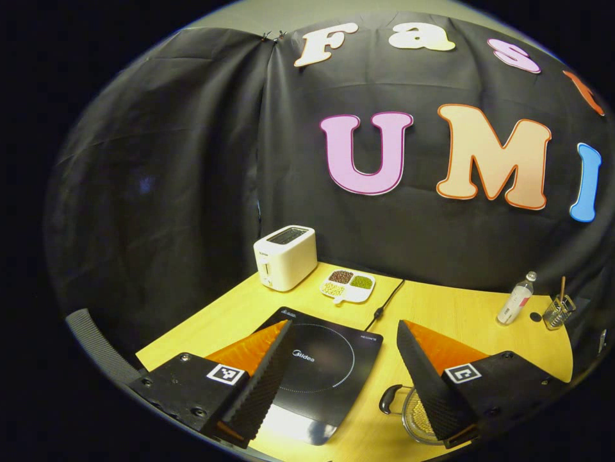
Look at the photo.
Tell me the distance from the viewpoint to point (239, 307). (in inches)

roughly 21.9 inches

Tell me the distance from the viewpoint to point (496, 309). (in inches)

roughly 14.9 inches

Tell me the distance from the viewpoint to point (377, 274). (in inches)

roughly 27.6 inches

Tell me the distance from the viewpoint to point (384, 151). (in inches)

roughly 20.8 inches

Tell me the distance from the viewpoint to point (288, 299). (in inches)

roughly 23.2 inches

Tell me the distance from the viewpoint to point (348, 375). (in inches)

roughly 10.7 inches

